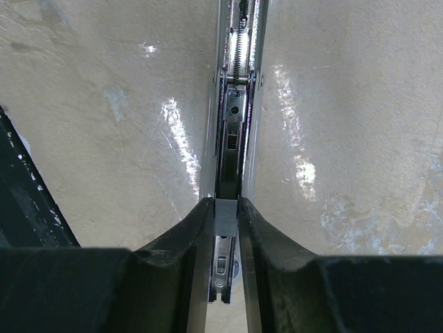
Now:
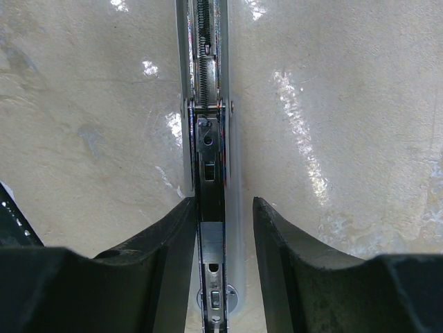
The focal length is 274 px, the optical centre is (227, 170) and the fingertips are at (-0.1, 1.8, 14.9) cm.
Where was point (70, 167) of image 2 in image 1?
[90, 126]
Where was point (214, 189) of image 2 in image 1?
[234, 158]
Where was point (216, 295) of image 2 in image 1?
[223, 261]
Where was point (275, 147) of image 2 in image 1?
[292, 126]
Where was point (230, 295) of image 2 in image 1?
[233, 264]
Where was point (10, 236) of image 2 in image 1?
[22, 189]
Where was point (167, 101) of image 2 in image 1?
[195, 71]
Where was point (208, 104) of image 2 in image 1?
[239, 75]
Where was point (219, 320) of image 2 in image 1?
[222, 285]
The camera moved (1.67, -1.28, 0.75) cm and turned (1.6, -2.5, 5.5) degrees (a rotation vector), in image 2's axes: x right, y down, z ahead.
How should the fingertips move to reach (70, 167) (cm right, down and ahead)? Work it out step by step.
Match in image 1: (90, 126)
Lens distortion: small
Corrected for the turn = (90, 126) rotated by (-1.6, 2.5, -5.5) degrees = (102, 147)
Shift in x = 102 - 70 = 32 px
Pixels from centre = 102 - 227 = -125 px
Depth = (focal length * move right - pixels from centre * move ahead) / shift = (274 * 1.67 - (-125) * 0.75) / 32 = (457.58 - (-93.75)) / 32 = 551.33 / 32 = 17.2 cm
Right of the camera = (x - centre x) * depth / focal length = (70 - 227) * 17.2 / 274 = -9.9 cm
Down from the camera = (y - centre y) * depth / focal length = (167 - 170) * 17.2 / 274 = -0.2 cm
Offset = (right, down, depth) - fingertips = (-9.9, -0.2, 17.2) - (-0.1, 1.8, 14.9) = (-9.8, -2.0, 2.3) cm
Between the fingers? no
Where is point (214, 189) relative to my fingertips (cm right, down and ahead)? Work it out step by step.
Match in image 1: (234, 158)
Lens distortion: small
Corrected for the turn = (234, 158) rotated by (-1.6, 2.5, -5.5) degrees = (245, 164)
Shift in x = 245 - 214 = 31 px
Pixels from centre = 245 - 227 = 18 px
Depth = (focal length * move right - pixels from centre * move ahead) / shift = (274 * 1.67 - 18 * 0.75) / 31 = (457.58 - 13.5) / 31 = 444.08 / 31 = 14.3 cm
Right of the camera = (x - centre x) * depth / focal length = (214 - 227) * 14.3 / 274 = -0.7 cm
Down from the camera = (y - centre y) * depth / focal length = (189 - 170) * 14.3 / 274 = 1.0 cm
Offset = (right, down, depth) - fingertips = (-0.7, 1.0, 14.3) - (-0.1, 1.8, 14.9) = (-0.6, -0.8, -0.6) cm
Between the fingers? maybe
